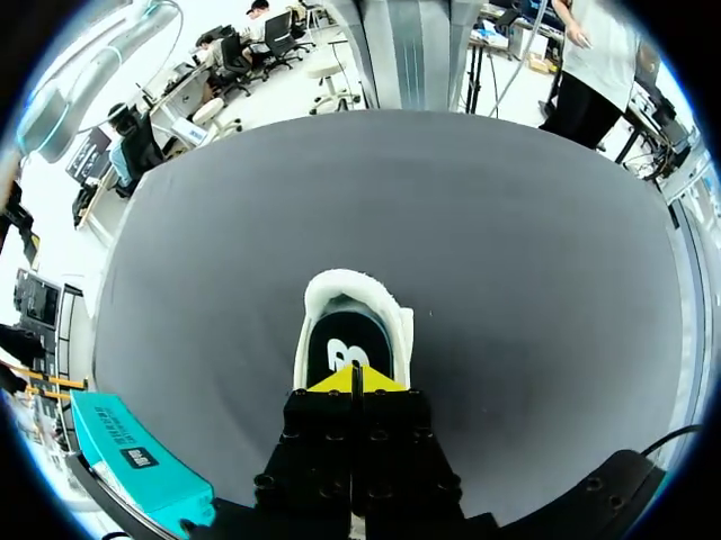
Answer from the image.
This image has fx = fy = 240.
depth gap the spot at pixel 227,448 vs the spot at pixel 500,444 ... 4.3 centimeters.
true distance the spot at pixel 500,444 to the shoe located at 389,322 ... 19.9 centimeters.
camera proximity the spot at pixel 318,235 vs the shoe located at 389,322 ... The shoe located at 389,322.
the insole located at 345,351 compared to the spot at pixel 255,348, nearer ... The insole located at 345,351.
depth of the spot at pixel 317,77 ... 125.6 centimeters.
